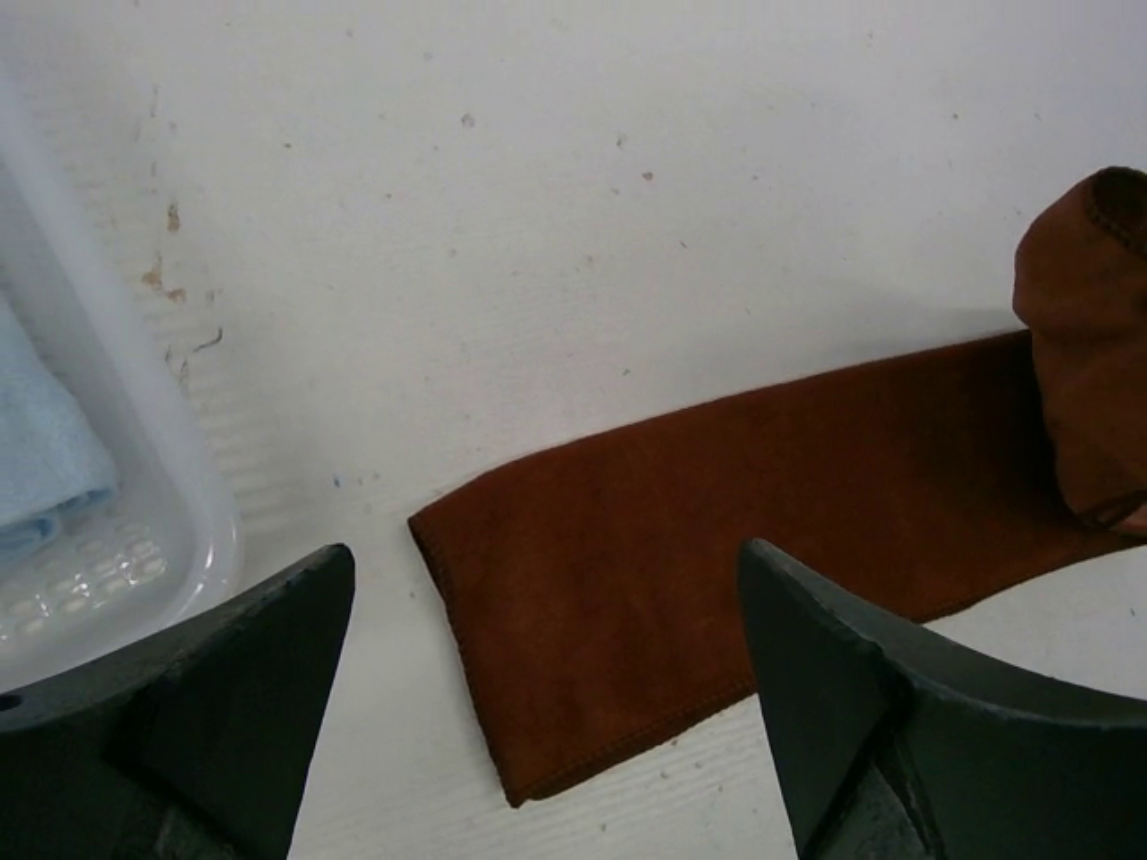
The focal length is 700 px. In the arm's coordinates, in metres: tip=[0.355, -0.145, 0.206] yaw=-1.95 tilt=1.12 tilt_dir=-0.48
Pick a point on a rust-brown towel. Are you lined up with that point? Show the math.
Rust-brown towel: at (902, 473)
Where the gripper would land if it went straight down: (476, 592)
Error right in the image ≈ 0.233 m
Error up in the image ≈ 0.068 m
Image right, in the arm's axes = (cos(yaw), sin(yaw)) = (cos(-1.95), sin(-1.95)) = (-0.370, -0.929)
Image up, in the arm's axes = (-sin(yaw), cos(yaw)) = (0.929, -0.370)
Move = error right * image right + error up * image up = 0.233 * (-0.370, -0.929) + 0.068 * (0.929, -0.370) = (-0.023, -0.242) m
New position = tip + move = (0.355, -0.145) + (-0.023, -0.242) = (0.332, -0.387) m
Distance to move = sqrt((-0.023)^2 + (-0.242)^2) = 0.243 m
Lined up (within 0.02 m)? 0.243 >= 0.02, so no
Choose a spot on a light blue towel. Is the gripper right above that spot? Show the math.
Light blue towel: at (58, 470)
Where the gripper would land if it went straight down: (476, 592)
Error right in the image ≈ -0.159 m
Error up in the image ≈ 0.039 m
Image right, in the arm's axes = (cos(yaw), sin(yaw)) = (cos(-1.95), sin(-1.95)) = (-0.370, -0.929)
Image up, in the arm's axes = (-sin(yaw), cos(yaw)) = (0.929, -0.370)
Move = error right * image right + error up * image up = -0.159 * (-0.370, -0.929) + 0.039 * (0.929, -0.370) = (0.095, 0.133) m
New position = tip + move = (0.355, -0.145) + (0.095, 0.133) = (0.450, -0.012) m
Distance to move = sqrt(0.095^2 + 0.133^2) = 0.163 m
Lined up (within 0.02 m)? 0.163 >= 0.02, so no
